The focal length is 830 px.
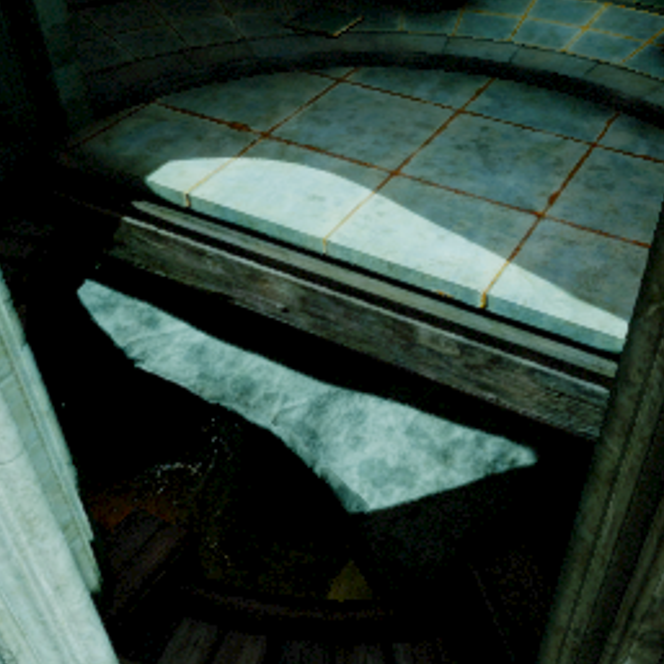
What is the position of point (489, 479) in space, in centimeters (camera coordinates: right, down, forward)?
(150, 138, 761)

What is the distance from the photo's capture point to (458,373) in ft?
23.4

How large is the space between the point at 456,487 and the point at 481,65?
5489 mm

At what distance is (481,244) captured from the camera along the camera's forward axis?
7.59 meters

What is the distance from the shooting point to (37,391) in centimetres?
389

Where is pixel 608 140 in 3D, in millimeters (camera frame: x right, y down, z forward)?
(3086, -2108, 8990)

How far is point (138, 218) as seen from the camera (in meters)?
8.38

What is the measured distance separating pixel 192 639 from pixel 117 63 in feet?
25.3

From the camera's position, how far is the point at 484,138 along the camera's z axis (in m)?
9.09

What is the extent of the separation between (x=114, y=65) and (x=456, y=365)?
244 inches

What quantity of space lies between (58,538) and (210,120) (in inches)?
266

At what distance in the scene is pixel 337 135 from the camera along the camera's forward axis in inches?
362

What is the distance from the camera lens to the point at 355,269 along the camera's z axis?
7.64m

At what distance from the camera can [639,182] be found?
8.33 meters

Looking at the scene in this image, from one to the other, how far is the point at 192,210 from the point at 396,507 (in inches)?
141

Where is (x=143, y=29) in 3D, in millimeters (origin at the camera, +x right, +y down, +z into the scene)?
(-2474, -4041, 11402)

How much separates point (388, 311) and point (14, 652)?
4212mm

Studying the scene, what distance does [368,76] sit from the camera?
10345 mm
